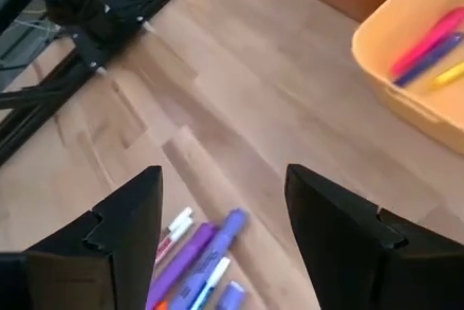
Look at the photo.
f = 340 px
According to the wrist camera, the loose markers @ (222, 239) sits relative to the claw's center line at one hundred seventy-five millimetres down.
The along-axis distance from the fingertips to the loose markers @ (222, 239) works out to one hundred eighty-one millimetres.
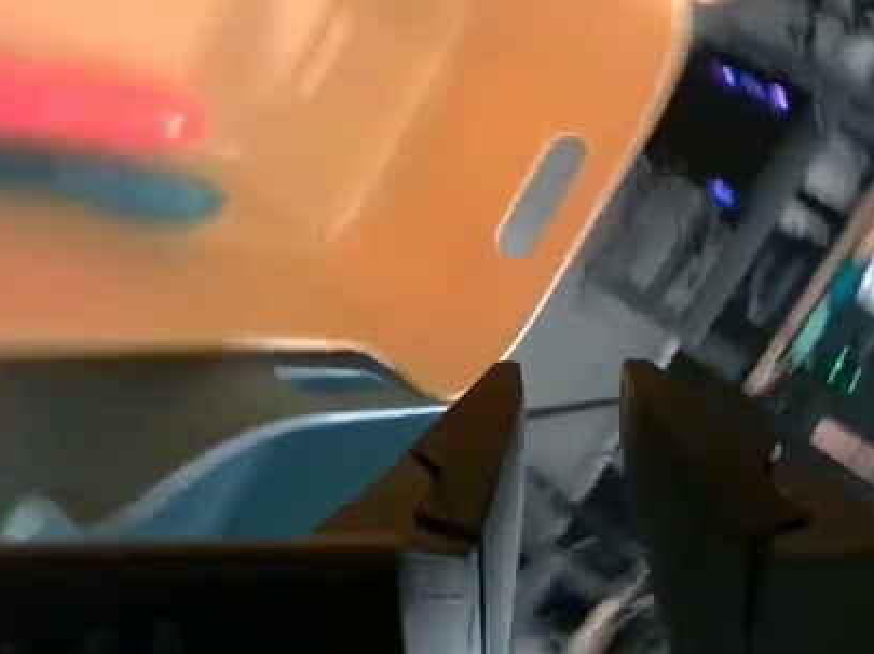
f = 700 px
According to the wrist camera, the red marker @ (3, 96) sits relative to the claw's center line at thirty-nine millimetres up.
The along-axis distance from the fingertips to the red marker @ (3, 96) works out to fifty-two millimetres.
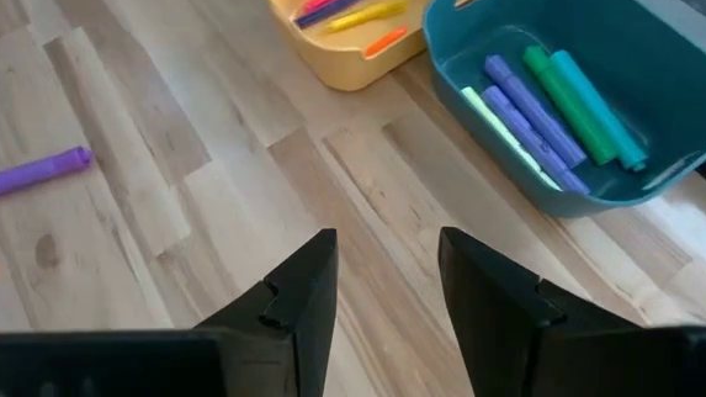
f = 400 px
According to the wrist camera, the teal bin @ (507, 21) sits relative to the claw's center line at fifty-nine millimetres up.
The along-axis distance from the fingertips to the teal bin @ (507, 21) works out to three hundred six millimetres.
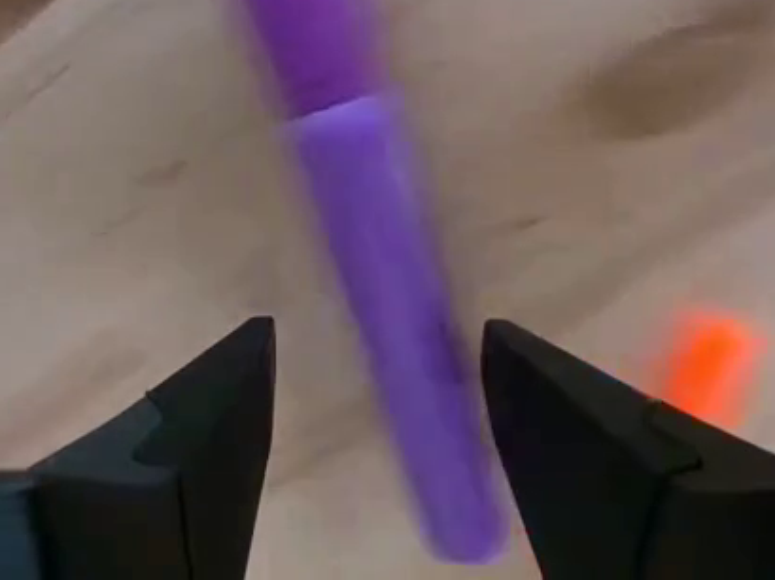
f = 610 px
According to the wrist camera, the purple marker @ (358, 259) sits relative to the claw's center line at sixteen millimetres up.
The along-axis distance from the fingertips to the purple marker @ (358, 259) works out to five millimetres.
